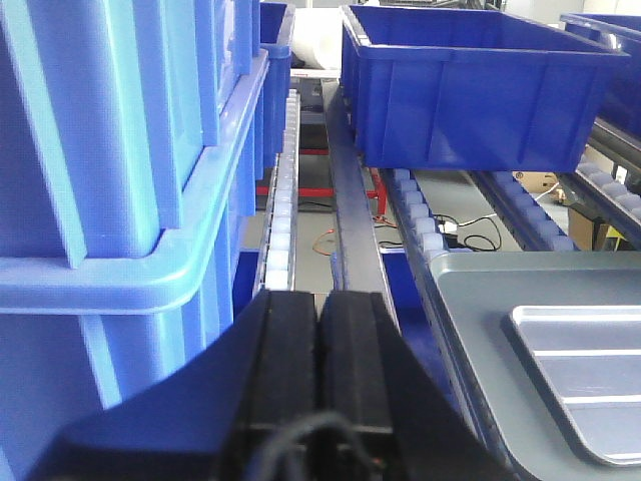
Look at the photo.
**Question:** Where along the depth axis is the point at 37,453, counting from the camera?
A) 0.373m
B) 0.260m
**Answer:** B)

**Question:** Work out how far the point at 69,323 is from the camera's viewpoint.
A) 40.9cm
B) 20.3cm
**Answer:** B)

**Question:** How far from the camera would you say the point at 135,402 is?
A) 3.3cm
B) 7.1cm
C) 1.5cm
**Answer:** B)

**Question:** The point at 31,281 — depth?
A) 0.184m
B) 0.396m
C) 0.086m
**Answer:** A)

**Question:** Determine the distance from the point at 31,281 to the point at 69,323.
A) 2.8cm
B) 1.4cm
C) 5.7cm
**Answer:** A)

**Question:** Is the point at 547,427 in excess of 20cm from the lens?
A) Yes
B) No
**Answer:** A)

